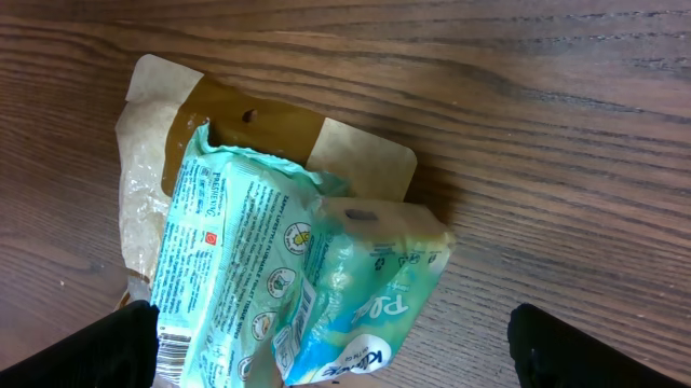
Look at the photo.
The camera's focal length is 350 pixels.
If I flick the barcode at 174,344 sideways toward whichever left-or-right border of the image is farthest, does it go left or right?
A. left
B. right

B

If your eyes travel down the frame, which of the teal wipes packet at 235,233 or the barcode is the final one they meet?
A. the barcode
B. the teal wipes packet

A

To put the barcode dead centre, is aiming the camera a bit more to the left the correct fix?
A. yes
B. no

A

